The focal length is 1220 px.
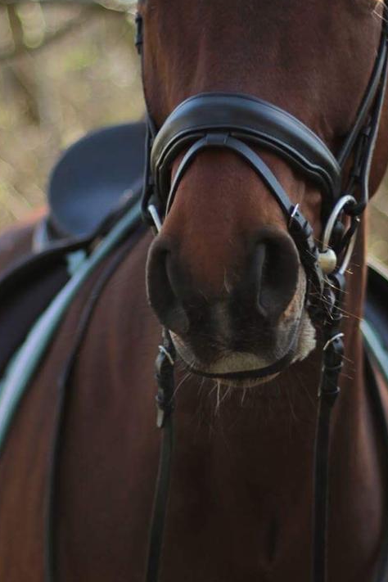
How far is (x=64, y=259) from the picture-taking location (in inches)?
126

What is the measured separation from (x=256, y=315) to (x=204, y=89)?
35 centimetres

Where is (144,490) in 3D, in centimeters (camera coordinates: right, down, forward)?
(-9, 36, 224)

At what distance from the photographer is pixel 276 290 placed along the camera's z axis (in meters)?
1.63

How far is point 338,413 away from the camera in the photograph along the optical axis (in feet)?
7.17

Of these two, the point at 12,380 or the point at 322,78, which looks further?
the point at 12,380

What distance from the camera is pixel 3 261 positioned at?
395 centimetres

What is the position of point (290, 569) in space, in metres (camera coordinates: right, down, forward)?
(0.17, 0.49, 2.18)

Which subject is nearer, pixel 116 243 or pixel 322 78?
pixel 322 78

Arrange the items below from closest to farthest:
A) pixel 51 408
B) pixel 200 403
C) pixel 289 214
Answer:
pixel 289 214, pixel 200 403, pixel 51 408

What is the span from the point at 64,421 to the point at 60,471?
10 centimetres

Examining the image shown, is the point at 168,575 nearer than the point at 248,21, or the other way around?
the point at 248,21

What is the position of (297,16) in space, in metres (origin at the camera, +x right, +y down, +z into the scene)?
(0.15, -0.41, 1.77)

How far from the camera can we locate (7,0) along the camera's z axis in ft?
17.1

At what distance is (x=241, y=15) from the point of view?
1.76m

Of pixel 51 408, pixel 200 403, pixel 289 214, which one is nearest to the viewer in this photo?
pixel 289 214

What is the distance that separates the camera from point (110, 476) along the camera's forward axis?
233 centimetres

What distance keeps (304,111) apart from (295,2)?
17 cm

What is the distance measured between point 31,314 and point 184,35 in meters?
1.48

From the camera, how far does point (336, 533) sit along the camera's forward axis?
2246 mm

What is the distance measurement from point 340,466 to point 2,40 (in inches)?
283

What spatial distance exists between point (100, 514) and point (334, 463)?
46cm

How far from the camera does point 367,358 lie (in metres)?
2.53
